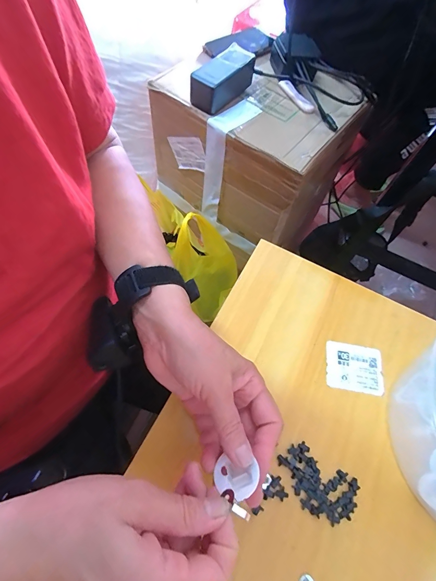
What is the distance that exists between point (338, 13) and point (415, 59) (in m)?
0.18

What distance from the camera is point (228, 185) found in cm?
62.4

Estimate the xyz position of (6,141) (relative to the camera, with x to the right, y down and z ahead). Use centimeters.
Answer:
(-12.4, -8.7, 18.4)

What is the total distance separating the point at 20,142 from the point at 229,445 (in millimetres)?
238

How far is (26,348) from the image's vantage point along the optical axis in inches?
10.49

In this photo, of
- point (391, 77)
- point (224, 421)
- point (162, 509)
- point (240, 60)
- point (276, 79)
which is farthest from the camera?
point (391, 77)

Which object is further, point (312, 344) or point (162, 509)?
point (312, 344)

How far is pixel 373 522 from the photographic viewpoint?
269 mm

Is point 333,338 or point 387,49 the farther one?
point 387,49

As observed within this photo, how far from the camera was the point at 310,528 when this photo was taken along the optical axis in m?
0.26

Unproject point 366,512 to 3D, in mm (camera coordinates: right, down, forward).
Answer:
(128, 192, 271)

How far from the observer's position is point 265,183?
560 mm

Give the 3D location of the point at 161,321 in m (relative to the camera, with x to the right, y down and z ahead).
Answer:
(-0.044, 0.024, 0.243)

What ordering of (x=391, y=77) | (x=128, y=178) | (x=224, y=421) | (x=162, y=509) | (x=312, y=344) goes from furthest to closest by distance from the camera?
1. (x=391, y=77)
2. (x=312, y=344)
3. (x=128, y=178)
4. (x=224, y=421)
5. (x=162, y=509)

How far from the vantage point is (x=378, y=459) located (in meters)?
0.29

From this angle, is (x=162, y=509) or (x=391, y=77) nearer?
(x=162, y=509)

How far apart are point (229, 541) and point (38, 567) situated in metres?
0.10

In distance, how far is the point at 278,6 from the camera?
2.12m

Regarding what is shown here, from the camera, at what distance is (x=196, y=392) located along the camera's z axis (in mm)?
228

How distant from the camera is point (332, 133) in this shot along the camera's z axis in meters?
0.53

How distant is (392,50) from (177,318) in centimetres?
73.5

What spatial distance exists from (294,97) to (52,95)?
0.50 metres

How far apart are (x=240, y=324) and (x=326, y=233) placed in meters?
0.43
